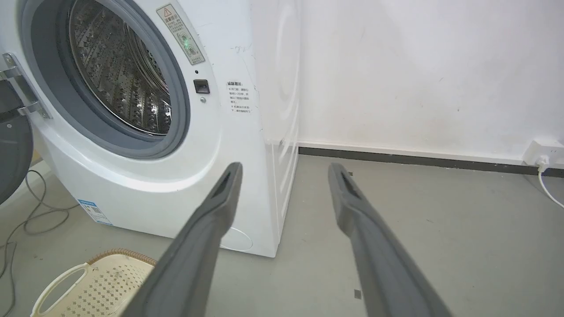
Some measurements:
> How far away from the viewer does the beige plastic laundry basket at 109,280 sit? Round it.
0.49 m
